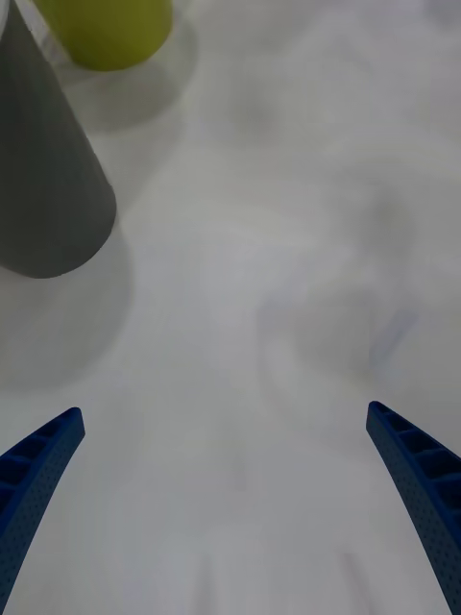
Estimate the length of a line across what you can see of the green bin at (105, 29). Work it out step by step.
Physical size ≈ 13.7 cm
Opposite edges: (56, 36), (168, 36)
Size in pixels = 168 − 56 = 112 px
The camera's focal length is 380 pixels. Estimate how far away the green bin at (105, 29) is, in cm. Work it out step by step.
Depth = focal length × physical size / size in pixels = 380 × 13.7 / 112 = 46.5 cm
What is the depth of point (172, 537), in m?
0.329
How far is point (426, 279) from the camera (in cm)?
37.3
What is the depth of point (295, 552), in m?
0.316
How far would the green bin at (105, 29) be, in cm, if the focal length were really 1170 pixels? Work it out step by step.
Depth = focal length × physical size / size in pixels = 1170 × 13.7 / 112 = 143.1 cm
